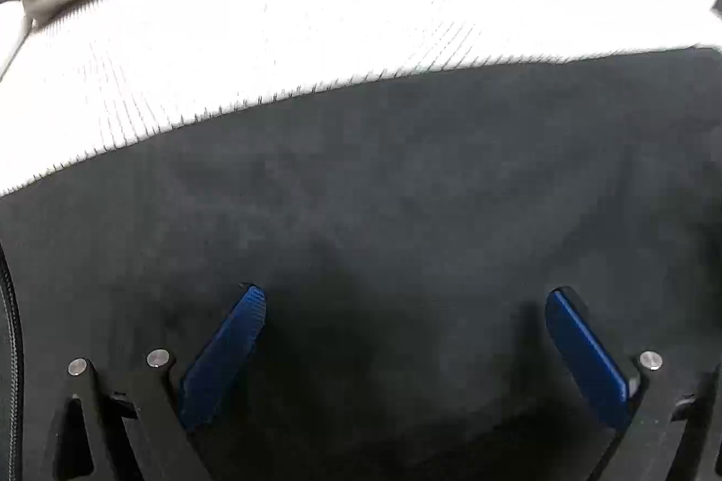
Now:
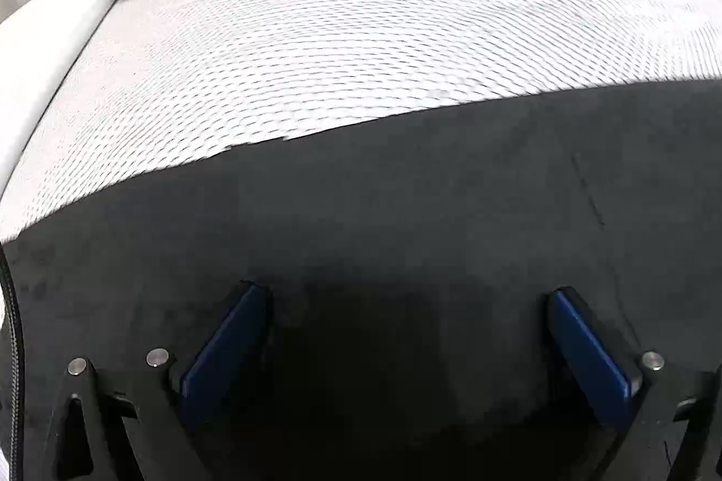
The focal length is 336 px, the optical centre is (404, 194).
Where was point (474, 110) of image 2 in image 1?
[238, 121]
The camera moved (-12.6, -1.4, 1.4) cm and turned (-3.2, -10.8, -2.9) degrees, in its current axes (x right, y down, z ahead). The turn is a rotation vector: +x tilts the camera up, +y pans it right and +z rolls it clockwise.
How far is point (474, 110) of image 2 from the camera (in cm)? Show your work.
In image 1: (238, 121)
Lens distortion: too large to triangulate
Estimated depth ≈ 22.7 cm
